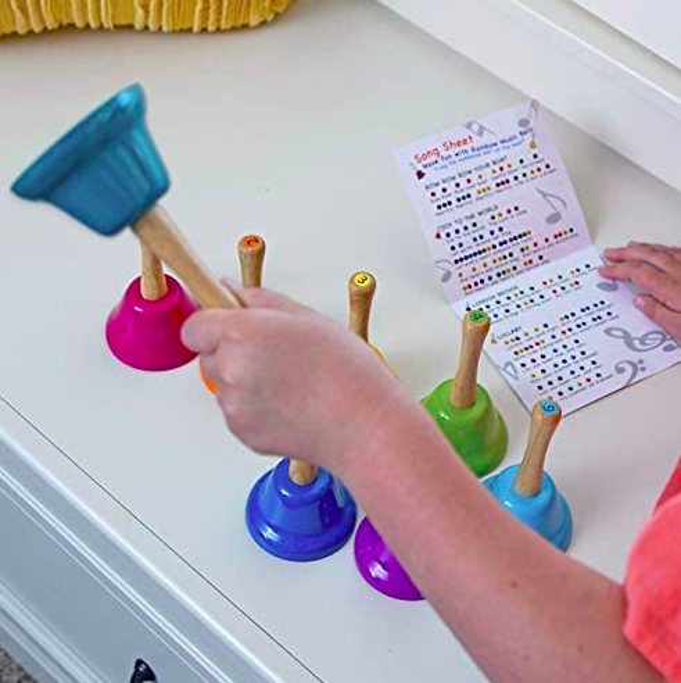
How long does the green hand bell measure from end to end?
A. 12 centimetres
B. 19 centimetres
Answer: A
From where this photo was taken, how far away is the green hand bell?
A. 146 centimetres
B. 225 centimetres
Answer: A
